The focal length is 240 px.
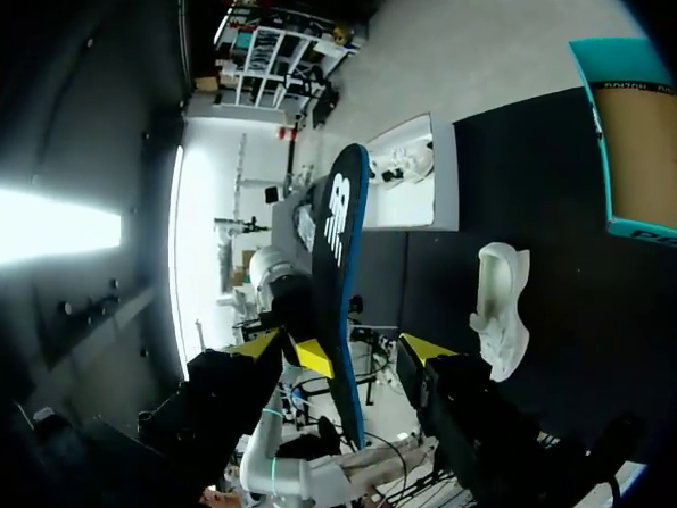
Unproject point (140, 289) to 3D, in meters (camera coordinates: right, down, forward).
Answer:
(-3.770, 0.683, 3.406)

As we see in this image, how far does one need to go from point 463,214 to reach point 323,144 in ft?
11.258

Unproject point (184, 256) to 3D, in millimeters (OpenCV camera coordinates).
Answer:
(-3000, 52, 4028)

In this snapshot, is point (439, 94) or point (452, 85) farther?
point (439, 94)

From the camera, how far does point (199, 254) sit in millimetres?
4139

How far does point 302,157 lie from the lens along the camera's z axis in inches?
175.84

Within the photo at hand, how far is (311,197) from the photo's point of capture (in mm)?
1531

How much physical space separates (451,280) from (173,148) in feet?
17.182

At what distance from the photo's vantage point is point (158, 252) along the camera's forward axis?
3.763 meters

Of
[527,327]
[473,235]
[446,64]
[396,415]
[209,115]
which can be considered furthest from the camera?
[209,115]

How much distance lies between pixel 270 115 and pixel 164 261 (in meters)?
3.735

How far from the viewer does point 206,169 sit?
4.063 m

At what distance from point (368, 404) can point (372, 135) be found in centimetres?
285.5

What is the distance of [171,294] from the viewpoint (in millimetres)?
3897

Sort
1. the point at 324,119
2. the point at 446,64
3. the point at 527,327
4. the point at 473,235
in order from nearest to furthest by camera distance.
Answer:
the point at 527,327
the point at 473,235
the point at 446,64
the point at 324,119

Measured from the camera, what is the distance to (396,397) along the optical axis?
185.6cm

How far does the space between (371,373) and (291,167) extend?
171.50 inches

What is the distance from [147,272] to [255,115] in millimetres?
3917

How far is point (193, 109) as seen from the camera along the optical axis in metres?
3.731

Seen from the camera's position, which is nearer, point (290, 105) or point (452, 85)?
point (452, 85)

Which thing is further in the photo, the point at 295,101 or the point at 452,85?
the point at 295,101

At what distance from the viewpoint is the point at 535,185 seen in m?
0.349

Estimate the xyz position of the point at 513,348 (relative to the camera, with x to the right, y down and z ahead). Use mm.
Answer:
(334, 182, 345)
